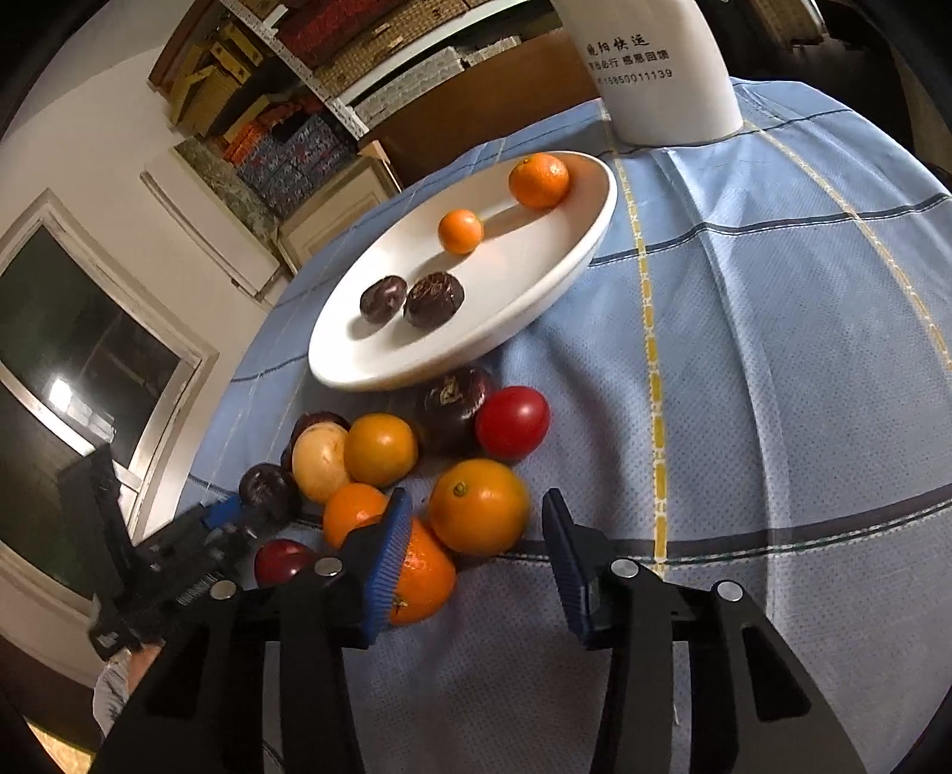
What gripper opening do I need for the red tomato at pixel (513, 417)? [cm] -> Approx. 3.1 cm.
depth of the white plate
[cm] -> Approx. 22.5 cm.
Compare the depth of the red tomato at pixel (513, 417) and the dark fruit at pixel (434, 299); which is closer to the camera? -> The red tomato.
